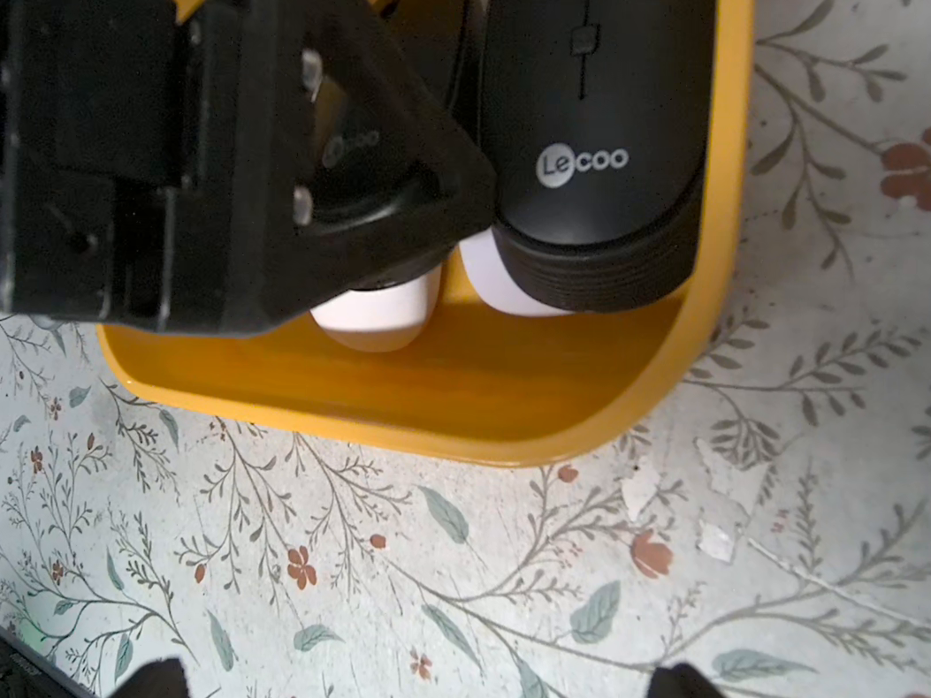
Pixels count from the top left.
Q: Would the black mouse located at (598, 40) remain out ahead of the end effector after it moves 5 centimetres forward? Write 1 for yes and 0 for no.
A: 1
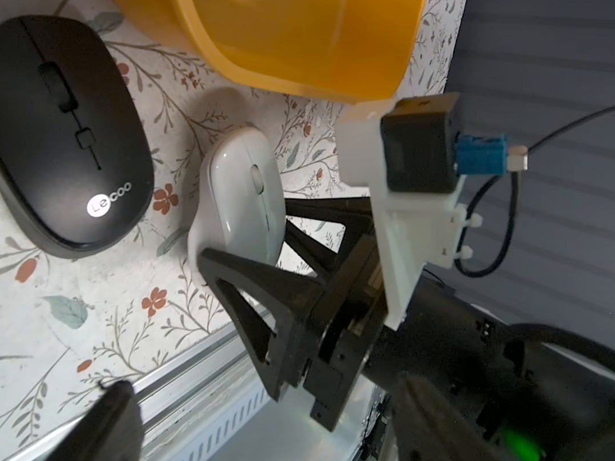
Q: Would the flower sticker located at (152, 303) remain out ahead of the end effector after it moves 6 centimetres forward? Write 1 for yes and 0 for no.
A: 1
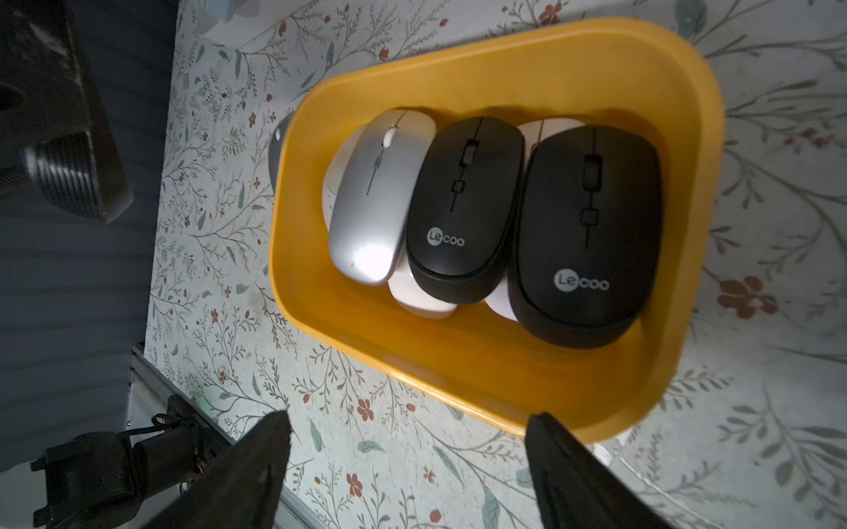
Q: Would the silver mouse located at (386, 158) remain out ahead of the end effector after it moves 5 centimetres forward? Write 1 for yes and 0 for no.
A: 1
